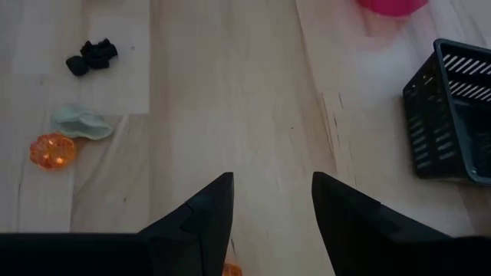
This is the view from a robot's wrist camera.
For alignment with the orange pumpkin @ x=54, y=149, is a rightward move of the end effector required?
No
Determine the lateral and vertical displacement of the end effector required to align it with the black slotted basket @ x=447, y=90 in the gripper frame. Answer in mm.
132 mm right, 26 mm up
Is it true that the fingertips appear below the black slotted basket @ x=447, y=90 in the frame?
Yes
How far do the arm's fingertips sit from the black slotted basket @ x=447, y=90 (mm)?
158 mm
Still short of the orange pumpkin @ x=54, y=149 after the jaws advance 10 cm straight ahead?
No
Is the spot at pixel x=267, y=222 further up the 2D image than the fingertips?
No
